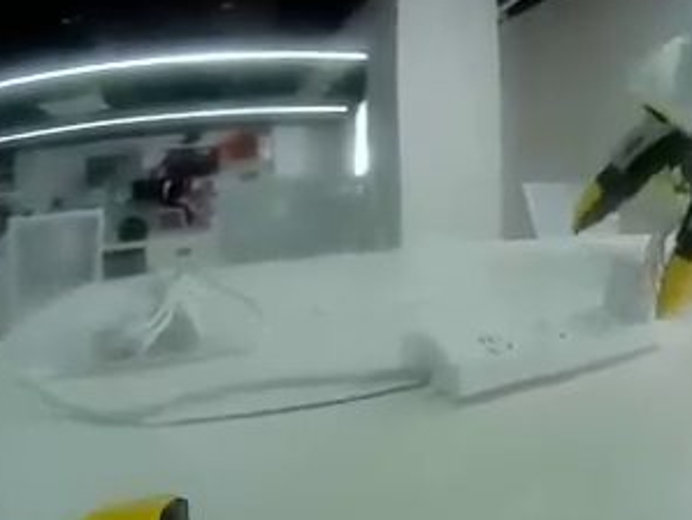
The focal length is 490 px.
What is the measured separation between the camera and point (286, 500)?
0.684ft

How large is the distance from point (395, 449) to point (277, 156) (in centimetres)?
458.8

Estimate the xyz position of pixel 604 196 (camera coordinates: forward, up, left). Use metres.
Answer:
(0.366, 0.055, -0.213)

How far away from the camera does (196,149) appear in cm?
455.2

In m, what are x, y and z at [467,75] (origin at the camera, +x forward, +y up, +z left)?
(2.904, 1.183, -0.737)

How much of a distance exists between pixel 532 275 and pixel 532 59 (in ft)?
11.116

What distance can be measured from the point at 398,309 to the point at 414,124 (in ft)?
8.246

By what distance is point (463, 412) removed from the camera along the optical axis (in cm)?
28.6

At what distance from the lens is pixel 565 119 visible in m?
3.183

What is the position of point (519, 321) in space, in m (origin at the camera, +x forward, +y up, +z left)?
(0.360, -0.048, -0.132)

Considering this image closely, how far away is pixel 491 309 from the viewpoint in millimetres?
536

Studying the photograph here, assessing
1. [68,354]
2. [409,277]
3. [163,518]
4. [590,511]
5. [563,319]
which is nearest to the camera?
[163,518]

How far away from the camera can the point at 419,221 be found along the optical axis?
9.816 feet

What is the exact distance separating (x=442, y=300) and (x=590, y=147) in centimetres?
290.5

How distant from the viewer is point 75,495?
0.207m

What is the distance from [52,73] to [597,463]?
5141 millimetres

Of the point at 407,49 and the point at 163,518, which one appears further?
the point at 407,49

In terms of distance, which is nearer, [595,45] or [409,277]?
[409,277]

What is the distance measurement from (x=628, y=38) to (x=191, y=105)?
147.80 inches

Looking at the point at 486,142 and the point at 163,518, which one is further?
the point at 486,142

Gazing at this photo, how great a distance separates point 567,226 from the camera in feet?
5.077

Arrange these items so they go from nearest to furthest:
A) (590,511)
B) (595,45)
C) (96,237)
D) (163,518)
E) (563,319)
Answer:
(163,518)
(590,511)
(563,319)
(96,237)
(595,45)

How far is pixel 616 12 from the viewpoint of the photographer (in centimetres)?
249.0
